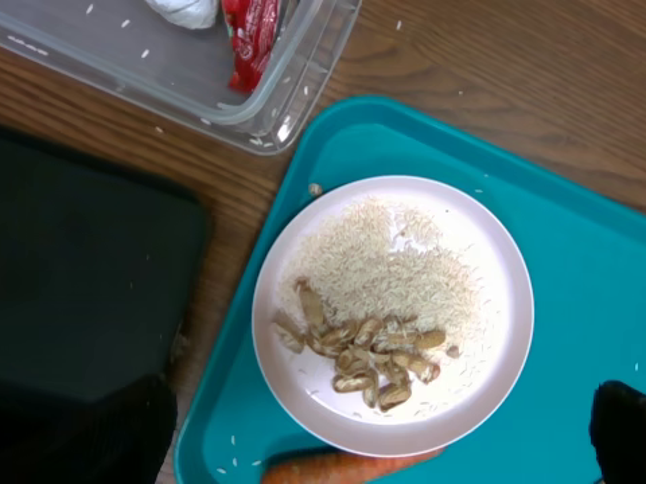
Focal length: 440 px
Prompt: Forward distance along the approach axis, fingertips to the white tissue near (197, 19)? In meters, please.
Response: 0.219 meters in the pointing direction.

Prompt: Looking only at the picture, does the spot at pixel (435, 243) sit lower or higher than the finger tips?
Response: The spot at pixel (435, 243) is higher in the picture.

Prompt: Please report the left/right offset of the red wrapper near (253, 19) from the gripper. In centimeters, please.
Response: 7.4 centimeters to the left.

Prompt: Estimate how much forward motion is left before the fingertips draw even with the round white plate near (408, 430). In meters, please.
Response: About 0.142 meters along the axis.

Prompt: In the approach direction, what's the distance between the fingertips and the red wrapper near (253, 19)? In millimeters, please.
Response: The red wrapper near (253, 19): 206 millimeters.

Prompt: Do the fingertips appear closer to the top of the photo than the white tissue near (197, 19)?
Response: No.

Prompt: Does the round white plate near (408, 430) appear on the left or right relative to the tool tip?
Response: Right, no doubt.

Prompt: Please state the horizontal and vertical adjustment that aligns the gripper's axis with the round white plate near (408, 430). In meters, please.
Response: It's 0.017 meters to the right and 0.176 meters down in the gripper's frame.

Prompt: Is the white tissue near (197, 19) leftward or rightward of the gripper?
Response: Pretty sure it's left.

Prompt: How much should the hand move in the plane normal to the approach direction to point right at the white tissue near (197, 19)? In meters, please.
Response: Aligning the claw with the white tissue near (197, 19) in gripper coordinates takes 0.111 meters to the left and 0.078 meters up.

